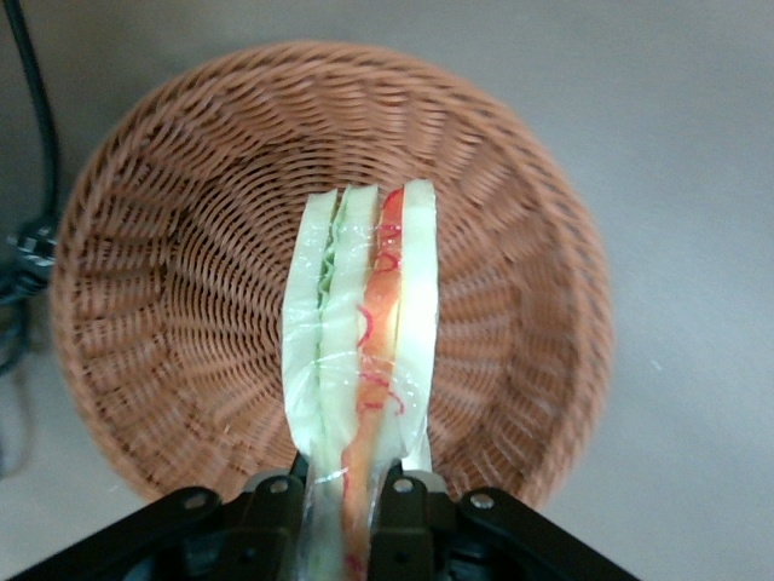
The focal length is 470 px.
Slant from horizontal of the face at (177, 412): 57 deg
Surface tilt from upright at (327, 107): 32 deg
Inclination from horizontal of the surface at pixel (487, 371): 5 deg
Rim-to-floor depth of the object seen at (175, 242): 0.046 metres
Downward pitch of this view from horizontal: 76 deg
